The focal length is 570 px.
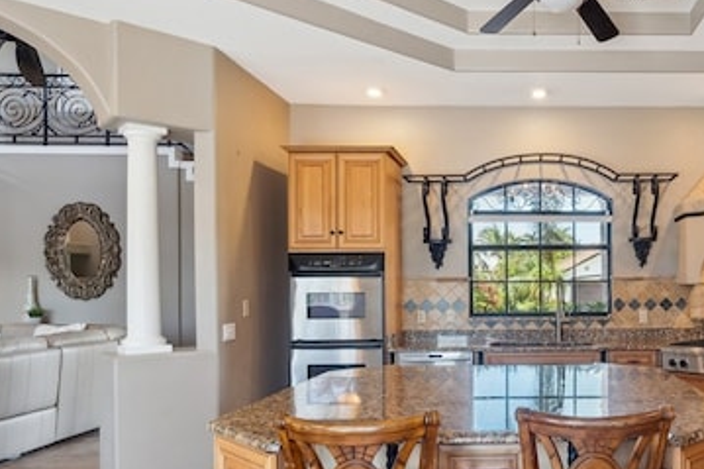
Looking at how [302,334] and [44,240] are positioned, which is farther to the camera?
[44,240]

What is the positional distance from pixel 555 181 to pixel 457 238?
104cm

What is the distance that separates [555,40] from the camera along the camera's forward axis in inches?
162

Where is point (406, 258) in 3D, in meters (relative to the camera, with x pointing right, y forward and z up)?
(0.54, 5.31, -0.23)

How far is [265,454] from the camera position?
1826 millimetres

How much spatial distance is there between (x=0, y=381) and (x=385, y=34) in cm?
401

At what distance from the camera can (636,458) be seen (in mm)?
1447

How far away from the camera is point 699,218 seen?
14.3 feet

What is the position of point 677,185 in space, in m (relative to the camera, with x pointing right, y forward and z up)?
(2.98, 4.85, 0.46)

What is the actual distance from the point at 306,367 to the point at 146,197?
1.64 m

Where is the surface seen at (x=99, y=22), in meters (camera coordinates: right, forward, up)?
(-1.48, 3.99, 1.26)

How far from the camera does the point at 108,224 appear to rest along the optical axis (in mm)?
8886

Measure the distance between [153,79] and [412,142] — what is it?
2205mm

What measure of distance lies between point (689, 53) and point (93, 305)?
8.12 metres

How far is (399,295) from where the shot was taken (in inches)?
200

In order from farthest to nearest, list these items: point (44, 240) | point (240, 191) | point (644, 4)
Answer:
point (44, 240) → point (240, 191) → point (644, 4)

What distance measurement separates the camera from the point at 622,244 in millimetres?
4912

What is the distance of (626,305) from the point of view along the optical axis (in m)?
4.86

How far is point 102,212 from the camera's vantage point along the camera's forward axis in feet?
29.2

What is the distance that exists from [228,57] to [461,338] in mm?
2848

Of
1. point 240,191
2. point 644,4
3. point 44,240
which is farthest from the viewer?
point 44,240

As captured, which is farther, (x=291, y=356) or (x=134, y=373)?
(x=291, y=356)

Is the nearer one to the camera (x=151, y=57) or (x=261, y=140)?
(x=151, y=57)
